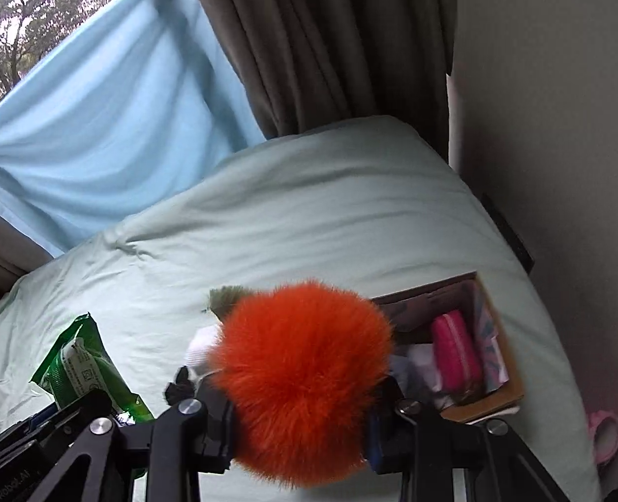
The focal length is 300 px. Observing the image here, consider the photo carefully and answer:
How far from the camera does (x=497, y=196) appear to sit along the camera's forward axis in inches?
25.72

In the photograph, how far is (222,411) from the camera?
7.0cm

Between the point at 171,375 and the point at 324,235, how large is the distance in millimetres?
374

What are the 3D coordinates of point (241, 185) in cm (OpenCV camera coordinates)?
(-14.7, -14.7, 64.8)

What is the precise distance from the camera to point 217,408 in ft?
0.236

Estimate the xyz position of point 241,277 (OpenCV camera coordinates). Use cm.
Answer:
(-12.3, 4.8, 54.1)

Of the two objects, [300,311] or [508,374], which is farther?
[508,374]

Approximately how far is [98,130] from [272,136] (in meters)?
0.597

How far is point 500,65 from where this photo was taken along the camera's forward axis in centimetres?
43.0

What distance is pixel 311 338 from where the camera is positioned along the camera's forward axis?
2.94 inches

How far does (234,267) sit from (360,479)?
42.1cm

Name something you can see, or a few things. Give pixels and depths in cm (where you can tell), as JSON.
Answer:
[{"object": "box", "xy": [509, 385], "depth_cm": 24.7}, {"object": "pink slipper", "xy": [606, 434]}, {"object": "green tuft", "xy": [227, 300]}, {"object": "pink pouch", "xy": [456, 353], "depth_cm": 29.6}, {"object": "wipes pack", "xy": [87, 372], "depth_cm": 12.5}, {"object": "light blue cloth", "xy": [99, 119], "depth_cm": 73.4}]

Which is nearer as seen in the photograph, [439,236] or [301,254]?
[439,236]

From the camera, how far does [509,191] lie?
1.937 ft

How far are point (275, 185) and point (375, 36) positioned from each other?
0.470 meters

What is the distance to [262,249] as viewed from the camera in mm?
563

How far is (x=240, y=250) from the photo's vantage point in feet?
1.894

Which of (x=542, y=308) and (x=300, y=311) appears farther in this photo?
(x=542, y=308)
